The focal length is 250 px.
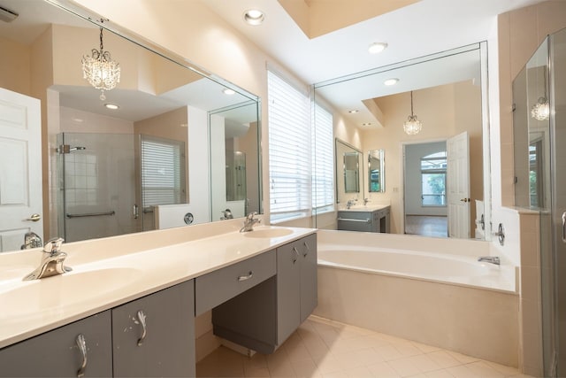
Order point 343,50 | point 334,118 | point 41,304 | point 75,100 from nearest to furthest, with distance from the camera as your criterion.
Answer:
1. point 41,304
2. point 75,100
3. point 343,50
4. point 334,118

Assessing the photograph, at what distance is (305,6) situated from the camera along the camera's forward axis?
212 cm

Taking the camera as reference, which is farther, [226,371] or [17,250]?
[226,371]

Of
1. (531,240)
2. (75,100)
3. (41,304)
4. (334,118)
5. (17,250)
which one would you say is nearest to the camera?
(41,304)

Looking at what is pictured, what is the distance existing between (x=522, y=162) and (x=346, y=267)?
1.56m

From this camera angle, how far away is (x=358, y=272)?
2.12 metres

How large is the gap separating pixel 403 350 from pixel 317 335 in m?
0.64

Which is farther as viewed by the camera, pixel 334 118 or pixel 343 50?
pixel 334 118

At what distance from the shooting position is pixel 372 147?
320 cm

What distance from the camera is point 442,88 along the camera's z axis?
9.10 ft

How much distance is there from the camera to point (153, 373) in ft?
2.72

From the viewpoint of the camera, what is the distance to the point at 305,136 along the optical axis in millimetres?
3156

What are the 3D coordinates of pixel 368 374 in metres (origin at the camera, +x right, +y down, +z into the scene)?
(0.55, 1.19, 1.57)

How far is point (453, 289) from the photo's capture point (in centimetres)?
180

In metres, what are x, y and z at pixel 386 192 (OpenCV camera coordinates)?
(1.30, 0.04, 3.07)

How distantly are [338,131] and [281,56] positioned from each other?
1377 mm

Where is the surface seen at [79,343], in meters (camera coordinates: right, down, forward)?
(-0.53, 0.40, 0.64)

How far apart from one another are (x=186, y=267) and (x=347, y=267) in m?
1.54

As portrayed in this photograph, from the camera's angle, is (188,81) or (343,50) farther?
(343,50)

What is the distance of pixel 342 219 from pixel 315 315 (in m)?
1.33

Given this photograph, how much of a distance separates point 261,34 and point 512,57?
2020mm

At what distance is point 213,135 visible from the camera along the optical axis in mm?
1889

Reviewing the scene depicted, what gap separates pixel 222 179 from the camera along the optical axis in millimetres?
1973
